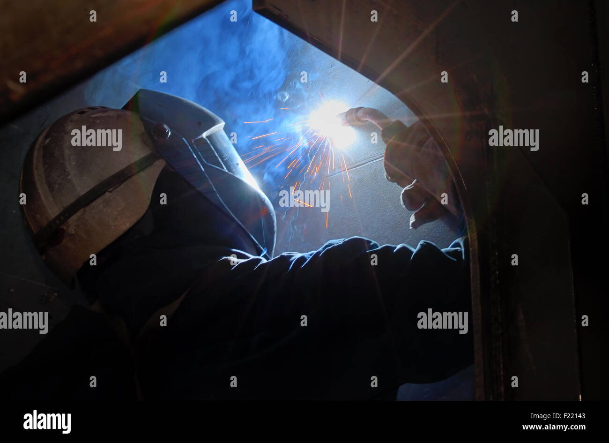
Pixel 581,91 or the torch nozzle: which one is nearer the camera?
pixel 581,91
camera-to-pixel 38,150 minus camera-to-pixel 405,344 (m)?
0.250
I want the one farther from the camera, pixel 282,279 or the welding helmet.
welding helmet
